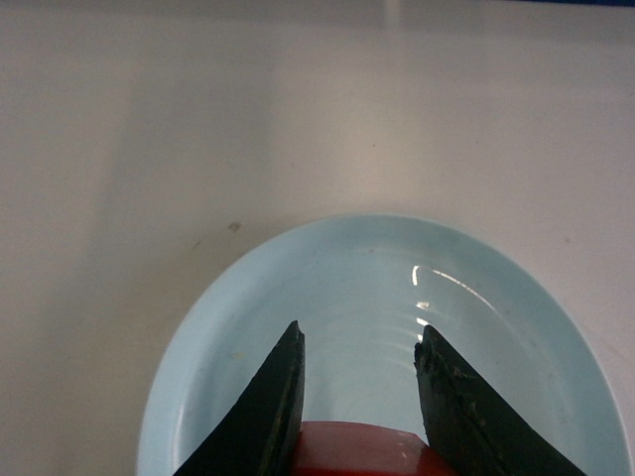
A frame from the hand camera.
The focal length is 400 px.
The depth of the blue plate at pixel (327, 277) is 185mm.
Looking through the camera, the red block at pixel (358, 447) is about 76mm away.
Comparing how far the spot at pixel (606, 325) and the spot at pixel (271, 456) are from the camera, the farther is the spot at pixel (606, 325).
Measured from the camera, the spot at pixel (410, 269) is 188mm away.
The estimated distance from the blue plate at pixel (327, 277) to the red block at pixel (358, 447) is 112mm.
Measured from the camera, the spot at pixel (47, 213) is 199mm away.
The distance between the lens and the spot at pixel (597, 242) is 200mm.
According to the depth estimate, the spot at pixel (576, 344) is 166mm from the camera.
